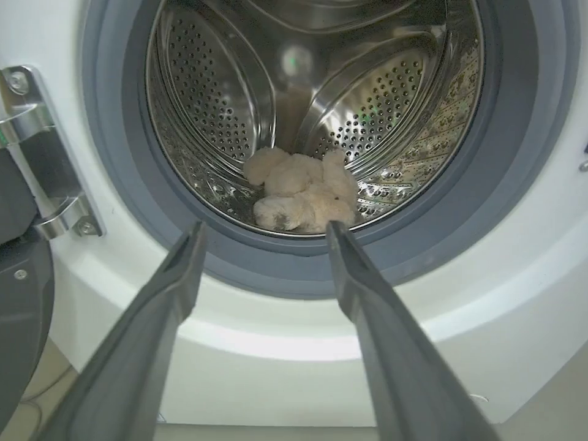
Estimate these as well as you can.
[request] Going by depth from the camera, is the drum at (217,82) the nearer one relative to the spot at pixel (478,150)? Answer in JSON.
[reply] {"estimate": false}
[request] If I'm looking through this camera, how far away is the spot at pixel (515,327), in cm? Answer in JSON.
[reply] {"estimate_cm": 31}
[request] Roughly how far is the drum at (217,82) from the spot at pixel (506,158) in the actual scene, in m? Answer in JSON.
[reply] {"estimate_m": 0.48}
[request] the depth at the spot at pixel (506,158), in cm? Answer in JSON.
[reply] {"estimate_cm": 23}
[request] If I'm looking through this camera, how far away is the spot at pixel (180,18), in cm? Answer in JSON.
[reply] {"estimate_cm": 48}
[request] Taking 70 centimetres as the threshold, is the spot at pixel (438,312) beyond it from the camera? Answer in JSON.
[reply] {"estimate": false}
